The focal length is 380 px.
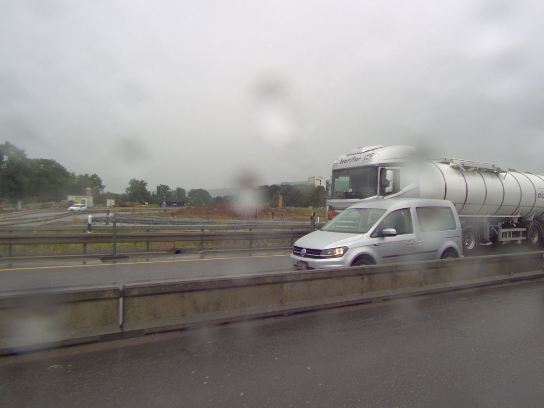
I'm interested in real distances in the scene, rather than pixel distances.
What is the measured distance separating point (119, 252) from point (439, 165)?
11540mm

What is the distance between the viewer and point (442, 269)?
747 cm

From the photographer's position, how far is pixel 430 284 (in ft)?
23.6

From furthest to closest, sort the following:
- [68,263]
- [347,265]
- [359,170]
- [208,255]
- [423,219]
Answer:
[359,170] → [208,255] → [68,263] → [423,219] → [347,265]

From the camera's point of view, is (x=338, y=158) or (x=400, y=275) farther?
(x=338, y=158)

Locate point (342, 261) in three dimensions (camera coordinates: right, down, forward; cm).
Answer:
(138, 108, 750)

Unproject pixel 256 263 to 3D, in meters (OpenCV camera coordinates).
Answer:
(-0.42, 1.59, 10.71)

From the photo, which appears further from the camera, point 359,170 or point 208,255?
point 359,170

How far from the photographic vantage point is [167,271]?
29.6 ft

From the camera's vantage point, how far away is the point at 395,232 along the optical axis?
7.95 m

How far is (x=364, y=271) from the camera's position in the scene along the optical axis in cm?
647

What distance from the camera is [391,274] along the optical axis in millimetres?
6802

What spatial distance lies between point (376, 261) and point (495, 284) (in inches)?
98.7

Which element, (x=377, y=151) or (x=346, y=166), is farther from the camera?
(x=346, y=166)

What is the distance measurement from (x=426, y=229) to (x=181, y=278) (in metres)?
8.69

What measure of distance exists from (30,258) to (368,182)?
36.5 feet

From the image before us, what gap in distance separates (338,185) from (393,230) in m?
5.66

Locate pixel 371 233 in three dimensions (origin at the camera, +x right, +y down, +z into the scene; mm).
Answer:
(2021, 577, 7732)

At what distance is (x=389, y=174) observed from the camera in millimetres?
12501

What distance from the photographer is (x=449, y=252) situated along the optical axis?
29.1 ft

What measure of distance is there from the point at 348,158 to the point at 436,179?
3.51 m

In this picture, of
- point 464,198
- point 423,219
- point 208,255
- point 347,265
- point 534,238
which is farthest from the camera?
point 464,198

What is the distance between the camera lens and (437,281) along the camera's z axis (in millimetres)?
7305
